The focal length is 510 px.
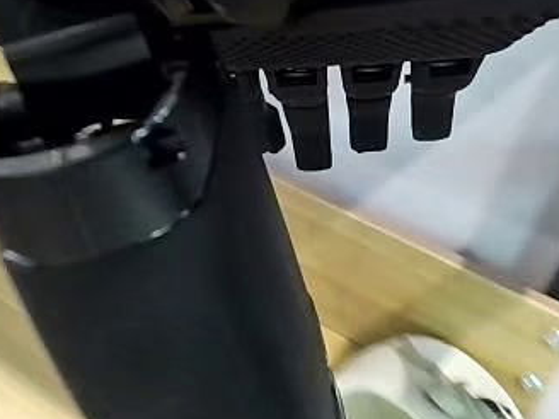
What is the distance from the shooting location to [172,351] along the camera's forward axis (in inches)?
2.62

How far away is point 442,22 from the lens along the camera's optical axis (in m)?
0.06

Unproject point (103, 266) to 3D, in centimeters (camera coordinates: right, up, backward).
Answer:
(-1.9, -0.6, -5.9)

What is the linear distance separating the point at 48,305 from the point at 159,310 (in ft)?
0.04

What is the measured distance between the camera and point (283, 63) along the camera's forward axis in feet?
0.24

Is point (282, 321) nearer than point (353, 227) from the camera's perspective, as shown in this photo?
Yes

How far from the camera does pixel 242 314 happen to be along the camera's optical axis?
0.07m

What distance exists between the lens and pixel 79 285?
6.1cm

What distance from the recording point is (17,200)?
0.06 metres

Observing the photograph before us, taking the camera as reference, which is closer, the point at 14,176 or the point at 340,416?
the point at 14,176

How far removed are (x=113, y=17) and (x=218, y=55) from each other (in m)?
0.01

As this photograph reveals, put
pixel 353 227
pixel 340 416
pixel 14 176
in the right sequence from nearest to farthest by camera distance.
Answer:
1. pixel 14 176
2. pixel 340 416
3. pixel 353 227

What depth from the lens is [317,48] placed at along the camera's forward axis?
6.6cm

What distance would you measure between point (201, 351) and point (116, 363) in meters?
0.01

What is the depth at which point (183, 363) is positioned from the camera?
0.222 feet

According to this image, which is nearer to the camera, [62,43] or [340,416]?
[62,43]

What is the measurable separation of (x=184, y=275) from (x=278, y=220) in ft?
0.05

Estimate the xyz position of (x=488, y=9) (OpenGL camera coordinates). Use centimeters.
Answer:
(2.3, 2.2, -5.4)

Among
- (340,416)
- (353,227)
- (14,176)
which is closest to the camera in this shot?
(14,176)

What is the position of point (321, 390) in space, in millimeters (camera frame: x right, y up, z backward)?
(7, -29, -83)

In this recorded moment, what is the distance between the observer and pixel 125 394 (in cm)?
7.0
